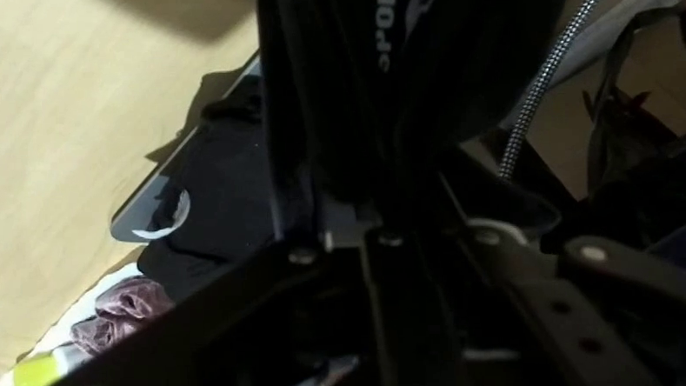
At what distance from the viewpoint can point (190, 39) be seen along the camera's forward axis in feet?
0.925

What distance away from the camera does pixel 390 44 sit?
0.437 feet

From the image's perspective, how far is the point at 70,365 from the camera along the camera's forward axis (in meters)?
0.487

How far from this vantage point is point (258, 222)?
329 millimetres

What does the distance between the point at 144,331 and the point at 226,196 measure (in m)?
0.215

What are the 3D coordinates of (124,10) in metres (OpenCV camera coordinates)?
(-0.090, -0.075, 0.252)

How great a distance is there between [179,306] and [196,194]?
20.6 centimetres

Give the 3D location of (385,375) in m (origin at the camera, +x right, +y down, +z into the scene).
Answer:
(0.005, 0.023, 0.084)

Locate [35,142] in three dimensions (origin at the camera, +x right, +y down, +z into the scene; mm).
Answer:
(-147, -24, 292)

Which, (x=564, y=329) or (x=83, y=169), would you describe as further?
(x=83, y=169)

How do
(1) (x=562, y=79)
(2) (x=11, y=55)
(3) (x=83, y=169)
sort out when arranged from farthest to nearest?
1. (1) (x=562, y=79)
2. (3) (x=83, y=169)
3. (2) (x=11, y=55)

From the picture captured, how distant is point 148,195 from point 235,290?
26.7 centimetres

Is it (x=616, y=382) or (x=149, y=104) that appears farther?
(x=149, y=104)

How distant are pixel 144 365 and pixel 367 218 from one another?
0.065m

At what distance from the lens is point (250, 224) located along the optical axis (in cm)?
32.9

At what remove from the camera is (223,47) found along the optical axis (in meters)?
0.296

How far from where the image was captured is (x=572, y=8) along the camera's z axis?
0.393 meters

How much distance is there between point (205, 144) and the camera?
29.0 cm

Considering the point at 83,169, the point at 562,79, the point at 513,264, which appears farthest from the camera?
the point at 562,79

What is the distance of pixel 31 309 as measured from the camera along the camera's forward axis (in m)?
0.421

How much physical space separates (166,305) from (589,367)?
39.5cm

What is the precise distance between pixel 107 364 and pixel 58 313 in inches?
15.48

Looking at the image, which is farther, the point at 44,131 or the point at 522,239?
the point at 44,131
